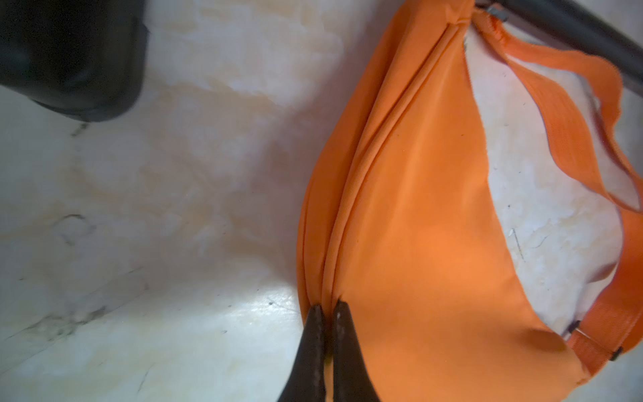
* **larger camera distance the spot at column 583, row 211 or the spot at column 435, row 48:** The spot at column 583, row 211
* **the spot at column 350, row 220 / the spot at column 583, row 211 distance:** 26 centimeters
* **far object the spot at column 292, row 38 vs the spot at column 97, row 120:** The spot at column 292, row 38
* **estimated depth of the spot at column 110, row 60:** 8 centimeters
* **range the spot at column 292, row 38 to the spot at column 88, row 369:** 18 centimeters
